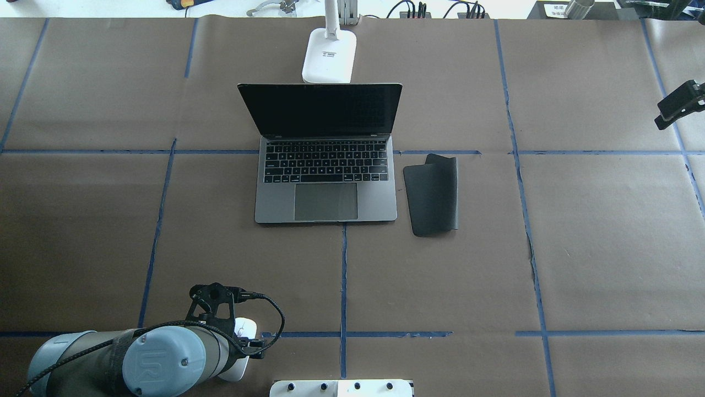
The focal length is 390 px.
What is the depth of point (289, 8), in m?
1.167
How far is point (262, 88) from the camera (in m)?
0.936
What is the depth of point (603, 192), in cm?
86.5
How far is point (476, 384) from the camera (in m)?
0.730
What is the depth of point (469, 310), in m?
0.774
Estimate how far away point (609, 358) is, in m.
0.746
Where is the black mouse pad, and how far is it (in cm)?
(432, 185), 86.2 cm
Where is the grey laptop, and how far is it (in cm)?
(325, 154), 89.0 cm
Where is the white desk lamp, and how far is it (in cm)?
(329, 57), 96.9 cm
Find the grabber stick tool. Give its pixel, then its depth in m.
(287, 6), 1.168 m
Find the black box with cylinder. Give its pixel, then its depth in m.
(573, 9), 1.077 m
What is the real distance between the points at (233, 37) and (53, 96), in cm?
45.8
